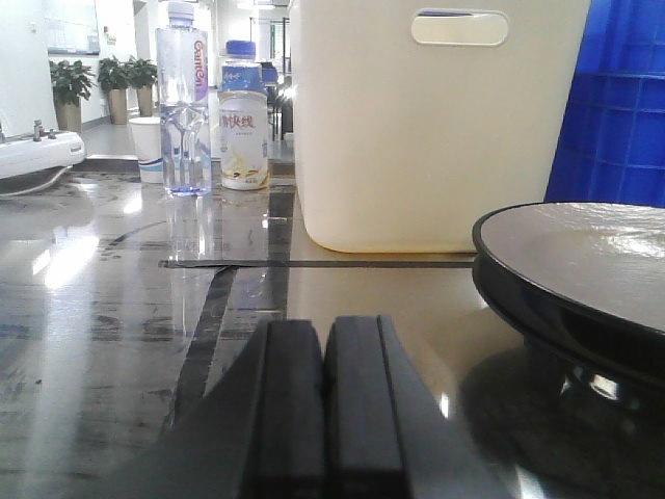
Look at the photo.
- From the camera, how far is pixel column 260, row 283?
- The depth is 398 millimetres.
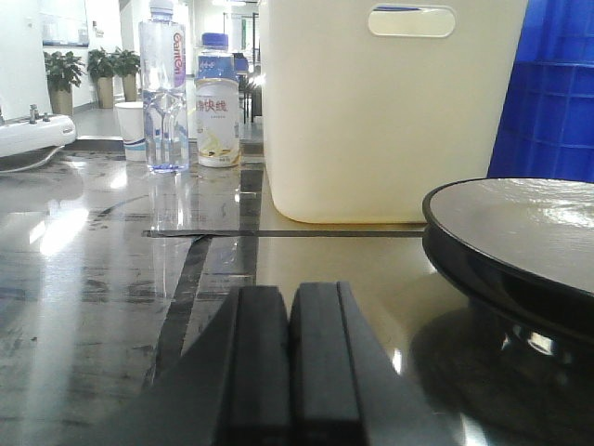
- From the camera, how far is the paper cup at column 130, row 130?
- The depth is 684 millimetres.
